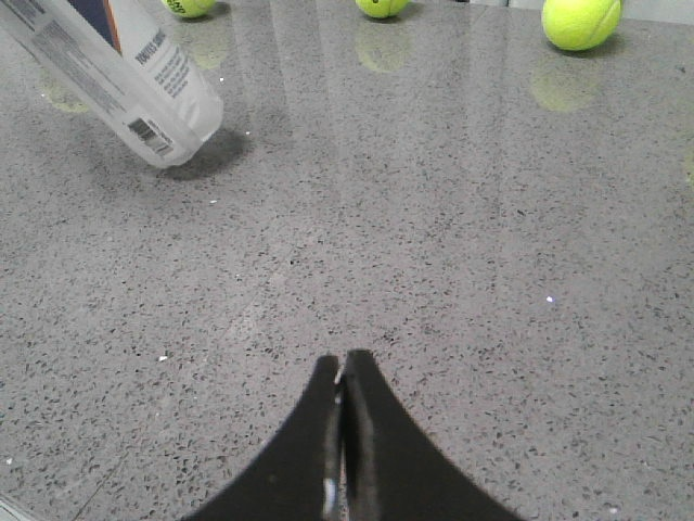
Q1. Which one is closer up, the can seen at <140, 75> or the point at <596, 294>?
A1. the point at <596, 294>

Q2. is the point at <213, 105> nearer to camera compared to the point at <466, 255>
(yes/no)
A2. no

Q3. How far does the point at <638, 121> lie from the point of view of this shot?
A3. 41.6 cm

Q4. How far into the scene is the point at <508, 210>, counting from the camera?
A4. 35.0 cm

